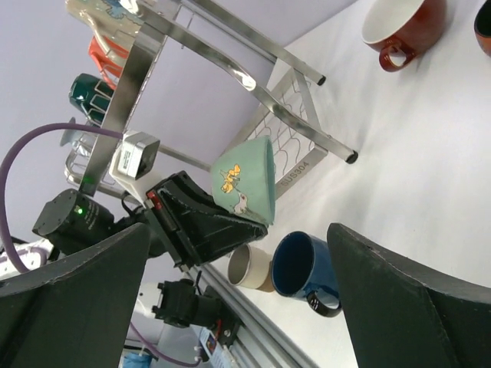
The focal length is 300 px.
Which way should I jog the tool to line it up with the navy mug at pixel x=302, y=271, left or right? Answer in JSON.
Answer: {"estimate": "right"}
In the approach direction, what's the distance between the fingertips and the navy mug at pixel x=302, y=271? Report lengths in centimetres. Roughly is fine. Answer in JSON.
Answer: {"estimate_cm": 11}
